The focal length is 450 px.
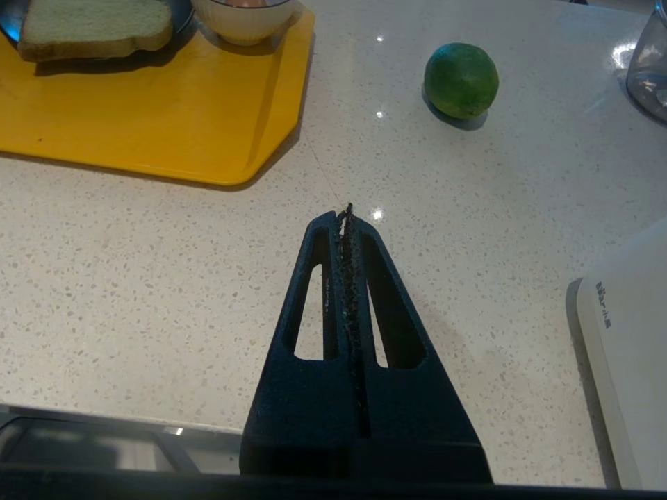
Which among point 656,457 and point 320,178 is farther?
point 320,178

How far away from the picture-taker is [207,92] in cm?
43.2

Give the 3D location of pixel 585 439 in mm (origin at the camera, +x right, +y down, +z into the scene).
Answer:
(171, 129, 319)

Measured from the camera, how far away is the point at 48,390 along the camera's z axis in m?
0.27

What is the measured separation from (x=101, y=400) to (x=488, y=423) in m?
0.26

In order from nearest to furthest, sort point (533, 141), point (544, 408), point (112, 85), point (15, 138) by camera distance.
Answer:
point (544, 408), point (15, 138), point (112, 85), point (533, 141)

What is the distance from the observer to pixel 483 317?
13.88 inches

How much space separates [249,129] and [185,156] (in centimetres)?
6.6

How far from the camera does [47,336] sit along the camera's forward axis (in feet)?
0.95

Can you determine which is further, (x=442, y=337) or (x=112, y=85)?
(x=112, y=85)

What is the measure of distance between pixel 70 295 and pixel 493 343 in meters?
0.31

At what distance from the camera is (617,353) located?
0.30 meters

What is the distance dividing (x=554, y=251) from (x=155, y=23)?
1.380 ft

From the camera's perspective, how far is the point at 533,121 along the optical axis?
47.6 cm

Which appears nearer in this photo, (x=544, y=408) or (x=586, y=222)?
(x=544, y=408)

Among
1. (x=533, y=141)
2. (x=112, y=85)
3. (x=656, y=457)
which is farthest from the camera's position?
(x=533, y=141)

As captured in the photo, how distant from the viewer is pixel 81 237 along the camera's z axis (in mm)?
329

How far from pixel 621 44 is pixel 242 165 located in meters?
0.49

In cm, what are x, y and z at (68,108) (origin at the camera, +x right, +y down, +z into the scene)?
(-24.2, -13.0, 39.2)

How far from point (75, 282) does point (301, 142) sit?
223 mm

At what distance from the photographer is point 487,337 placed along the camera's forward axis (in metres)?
0.34

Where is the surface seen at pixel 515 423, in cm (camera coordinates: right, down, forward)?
(12.4, 11.8, 31.5)

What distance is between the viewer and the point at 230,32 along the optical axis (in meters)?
0.45
